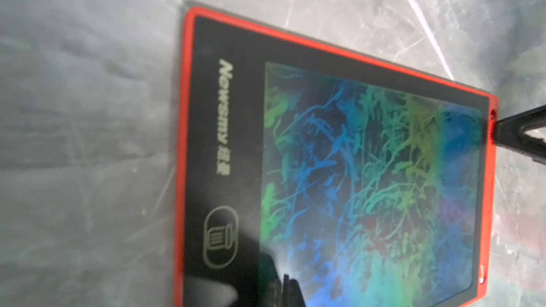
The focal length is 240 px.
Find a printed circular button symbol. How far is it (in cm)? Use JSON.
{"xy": [221, 224], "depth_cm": 8.4}
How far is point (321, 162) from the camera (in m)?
0.103
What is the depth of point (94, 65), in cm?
6.9
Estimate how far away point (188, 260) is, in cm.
8.0
